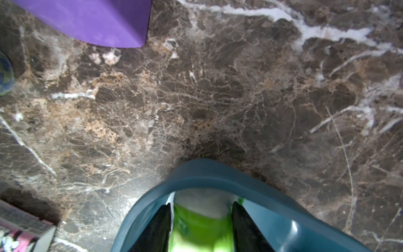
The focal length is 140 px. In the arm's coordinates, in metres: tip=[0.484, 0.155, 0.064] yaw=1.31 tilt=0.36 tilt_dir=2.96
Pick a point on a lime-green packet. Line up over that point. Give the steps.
Lime-green packet: pixel (201, 226)
Spot straight below the gripper: (200, 209)
Offset right in the picture ~ 0.000 m
Offset up in the picture ~ 0.002 m
Picture right, in the arm's axes = (cos(yaw), sin(yaw)) = (cos(1.31), sin(1.31)) = (0.258, 0.966)
Picture up, in the arm's axes = (-sin(yaw), cos(yaw)) = (-0.966, 0.258)
Move = offset right * picture right + offset up * picture up = 0.000 * (0.258, 0.966) + 0.002 * (-0.966, 0.258) = (-0.002, 0.001) m
Goal = tip + move = (0.484, 0.155) + (-0.002, 0.001) = (0.482, 0.156) m
Length of the move = sqrt((-0.002)**2 + 0.001**2) = 0.002 m
Lined up before moving (within 0.02 m)? 0.002 < 0.02, so yes
